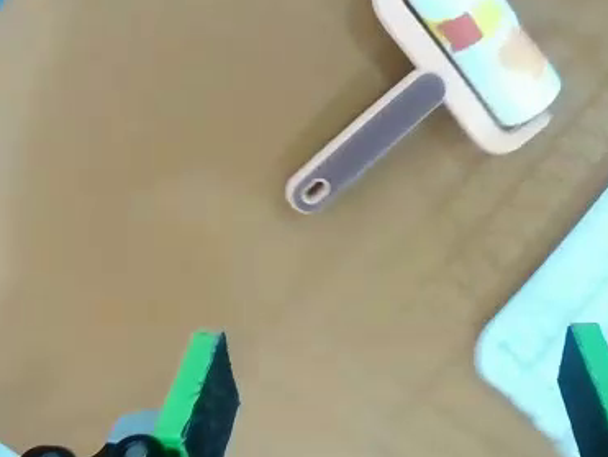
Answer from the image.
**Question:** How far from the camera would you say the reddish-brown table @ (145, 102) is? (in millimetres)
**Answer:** approx. 325mm

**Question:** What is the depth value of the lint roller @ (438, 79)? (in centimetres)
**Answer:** approx. 32.5cm

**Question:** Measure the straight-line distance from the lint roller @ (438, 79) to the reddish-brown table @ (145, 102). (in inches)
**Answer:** approx. 6.6in

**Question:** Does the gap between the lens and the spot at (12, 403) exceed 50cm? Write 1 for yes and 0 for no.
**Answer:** 0

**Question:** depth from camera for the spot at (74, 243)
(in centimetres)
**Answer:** approx. 34.2cm

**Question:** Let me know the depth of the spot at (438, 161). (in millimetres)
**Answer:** approx. 366mm

